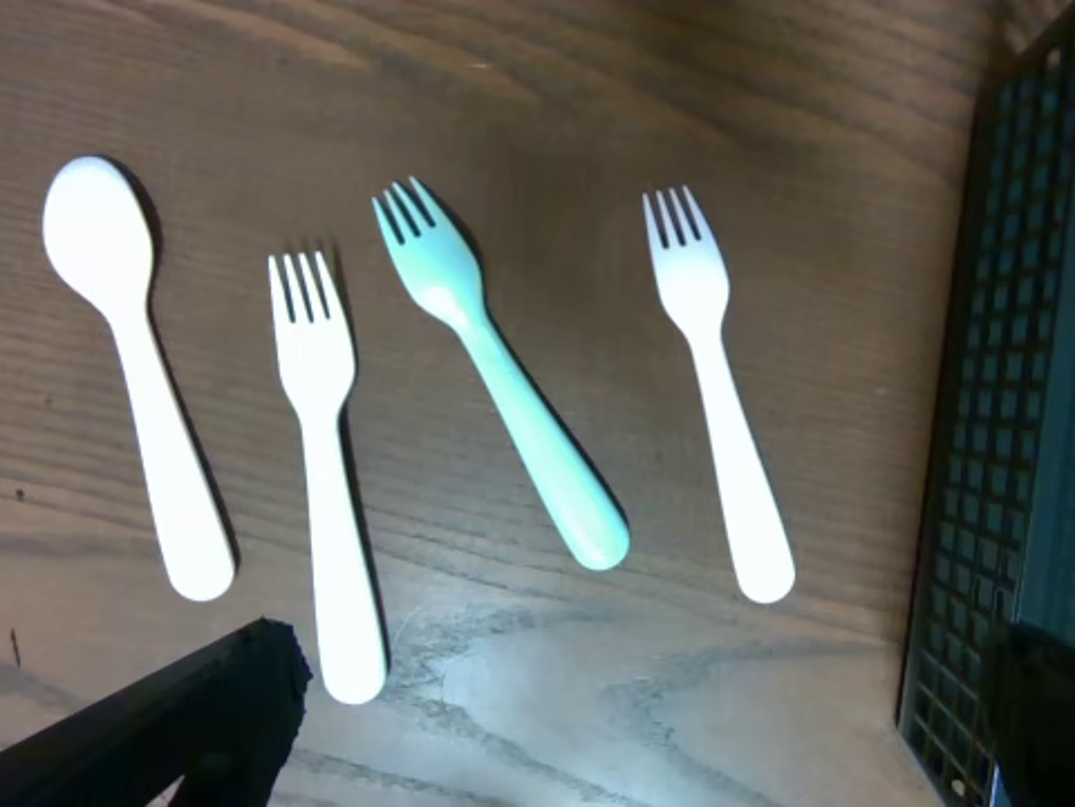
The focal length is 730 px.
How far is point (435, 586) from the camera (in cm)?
26.8
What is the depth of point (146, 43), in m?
0.255
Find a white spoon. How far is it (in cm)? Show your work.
Pixel: (95, 223)
Endpoints: (71, 162), (216, 596)
Apparent size = √((216 - 71)² + (596 - 162)²) = 458 px
Real size ≈ 16.0 cm
Depth = focal length × real size / apparent size = 730 × 16.0 / 458 = 25.5 cm
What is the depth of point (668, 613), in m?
0.276
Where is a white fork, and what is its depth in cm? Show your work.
Pixel: (312, 328)
Endpoints: (303, 253), (359, 703)
Apparent size = √((359 - 303)² + (703 - 253)²) = 453 px
Real size ≈ 16.4 cm
Depth = focal length × real size / apparent size = 730 × 16.4 / 453 = 26.4 cm
